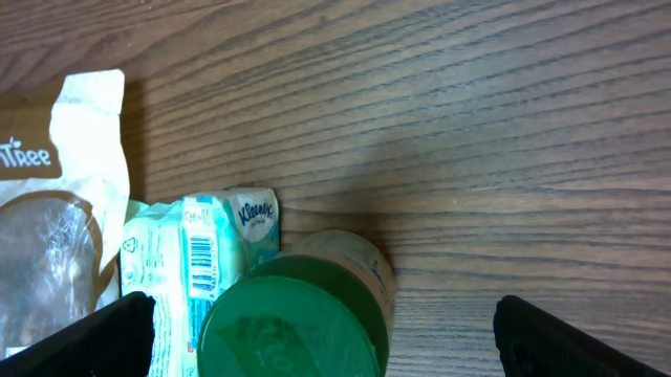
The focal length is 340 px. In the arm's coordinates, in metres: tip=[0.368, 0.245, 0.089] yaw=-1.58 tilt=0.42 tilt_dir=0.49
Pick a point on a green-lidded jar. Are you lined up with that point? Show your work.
Green-lidded jar: at (297, 324)
Where the gripper would land: (344, 286)
Gap right in the image ≈ -0.015 m
Gap up in the image ≈ -0.011 m
Image right, in the arm's axes = (cos(yaw), sin(yaw)) = (cos(-1.58), sin(-1.58)) = (-0.009, -1.000)
Image up, in the arm's axes = (-sin(yaw), cos(yaw)) = (1.000, -0.009)
Move = gap right * image right + gap up * image up = -0.015 * (-0.009, -1.000) + (-0.011) * (1.000, -0.009) = (-0.011, 0.015) m
New position = tip + move = (0.368, 0.245) + (-0.011, 0.015) = (0.357, 0.260) m
Length of the move = sqrt((-0.011)^2 + 0.015^2) = 0.019 m
Lined up (within 0.02 m)? 0.019 < 0.02, so yes
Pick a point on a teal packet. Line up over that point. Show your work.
Teal packet: at (199, 240)
Where the gripper would land: (344, 286)
Gap right in the image ≈ -0.074 m
Gap up in the image ≈ 0.005 m
Image right, in the arm's axes = (cos(yaw), sin(yaw)) = (cos(-1.58), sin(-1.58)) = (-0.009, -1.000)
Image up, in the arm's axes = (-sin(yaw), cos(yaw)) = (1.000, -0.009)
Move = gap right * image right + gap up * image up = -0.074 * (-0.009, -1.000) + 0.005 * (1.000, -0.009) = (0.006, 0.074) m
New position = tip + move = (0.368, 0.245) + (0.006, 0.074) = (0.374, 0.319) m
Length of the move = sqrt(0.006^2 + 0.074^2) = 0.074 m
Lined up already (within 0.02 m)? 0.074 >= 0.02, so no
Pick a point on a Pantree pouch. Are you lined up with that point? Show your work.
Pantree pouch: at (64, 171)
Where the gripper would land: (344, 286)
Gap right in the image ≈ -0.182 m
Gap up in the image ≈ 0.036 m
Image right, in the arm's axes = (cos(yaw), sin(yaw)) = (cos(-1.58), sin(-1.58)) = (-0.009, -1.000)
Image up, in the arm's axes = (-sin(yaw), cos(yaw)) = (1.000, -0.009)
Move = gap right * image right + gap up * image up = -0.182 * (-0.009, -1.000) + 0.036 * (1.000, -0.009) = (0.038, 0.182) m
New position = tip + move = (0.368, 0.245) + (0.038, 0.182) = (0.406, 0.427) m
Length of the move = sqrt(0.038^2 + 0.182^2) = 0.186 m
Lined up (within 0.02 m)? 0.186 >= 0.02, so no
